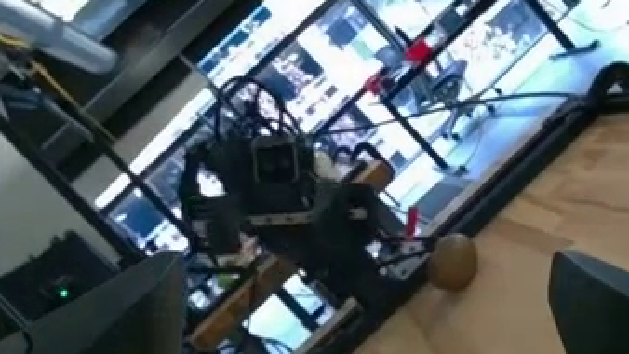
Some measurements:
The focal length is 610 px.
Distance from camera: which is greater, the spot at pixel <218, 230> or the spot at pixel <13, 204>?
the spot at pixel <13, 204>
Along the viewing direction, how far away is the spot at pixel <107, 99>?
13.1 feet
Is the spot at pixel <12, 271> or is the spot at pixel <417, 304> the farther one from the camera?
the spot at pixel <12, 271>
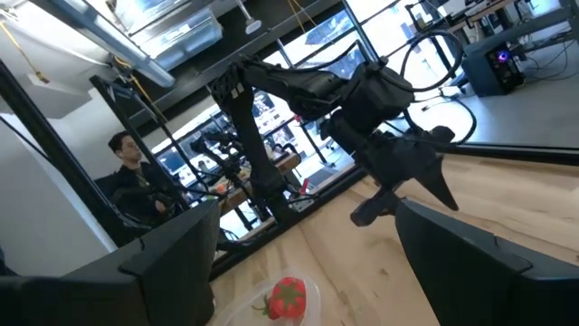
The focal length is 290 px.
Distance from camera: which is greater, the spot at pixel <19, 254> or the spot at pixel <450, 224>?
the spot at pixel <19, 254>
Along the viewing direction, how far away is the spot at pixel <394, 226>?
1.6 feet
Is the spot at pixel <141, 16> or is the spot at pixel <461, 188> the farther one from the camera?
the spot at pixel <141, 16>
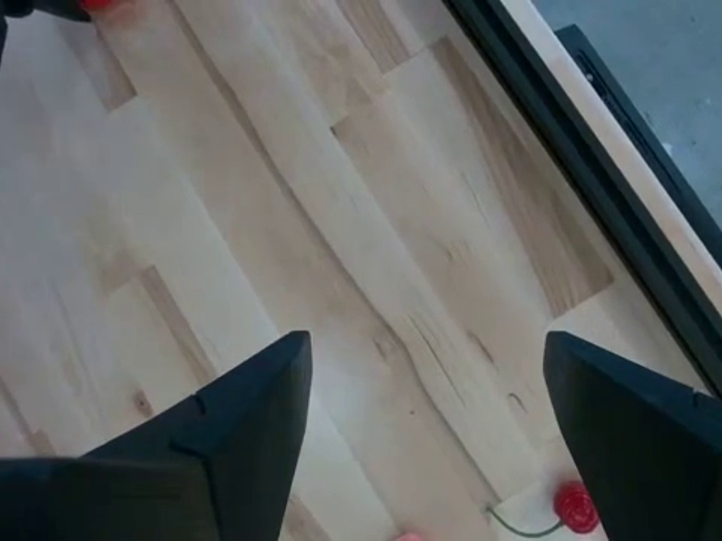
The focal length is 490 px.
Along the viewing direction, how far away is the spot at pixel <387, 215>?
0.9 feet
